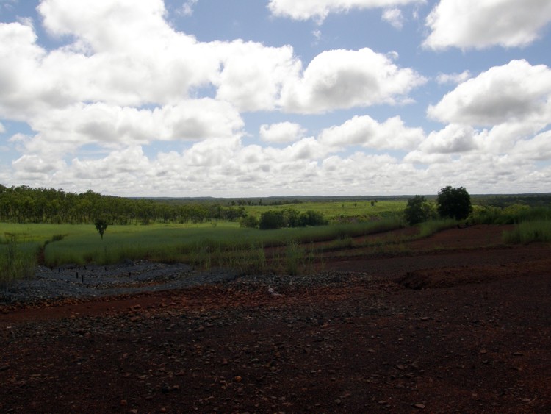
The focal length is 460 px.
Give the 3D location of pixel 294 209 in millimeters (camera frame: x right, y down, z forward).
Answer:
(2571, 403, 63250)

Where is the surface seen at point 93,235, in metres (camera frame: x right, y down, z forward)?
(-14.30, 2.25, 36.25)

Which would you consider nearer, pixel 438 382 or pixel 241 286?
pixel 438 382

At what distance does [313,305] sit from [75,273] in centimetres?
1424

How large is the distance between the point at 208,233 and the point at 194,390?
29946 millimetres

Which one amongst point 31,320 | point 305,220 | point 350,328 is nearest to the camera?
point 350,328

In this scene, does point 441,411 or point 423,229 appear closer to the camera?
point 441,411

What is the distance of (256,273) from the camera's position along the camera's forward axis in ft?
46.5

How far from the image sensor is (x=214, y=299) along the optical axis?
9922 millimetres

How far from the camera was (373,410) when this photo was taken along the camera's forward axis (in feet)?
13.8

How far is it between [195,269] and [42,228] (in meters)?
31.6

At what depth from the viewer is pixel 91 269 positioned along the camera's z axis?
2159 cm

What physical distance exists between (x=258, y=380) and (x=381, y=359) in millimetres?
1505

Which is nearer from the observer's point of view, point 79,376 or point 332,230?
point 79,376

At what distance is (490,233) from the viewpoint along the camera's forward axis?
25219 mm

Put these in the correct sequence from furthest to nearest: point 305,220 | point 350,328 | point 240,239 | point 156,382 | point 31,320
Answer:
point 305,220
point 240,239
point 31,320
point 350,328
point 156,382

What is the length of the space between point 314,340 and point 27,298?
7896 millimetres

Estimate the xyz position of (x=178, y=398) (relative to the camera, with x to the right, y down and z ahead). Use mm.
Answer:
(-946, 1864, 4480)

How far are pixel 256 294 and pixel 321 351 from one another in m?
4.91

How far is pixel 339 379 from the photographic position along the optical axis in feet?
15.9

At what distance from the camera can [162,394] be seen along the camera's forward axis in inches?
181

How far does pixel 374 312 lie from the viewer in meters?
7.58

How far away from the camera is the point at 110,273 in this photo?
19.8 meters
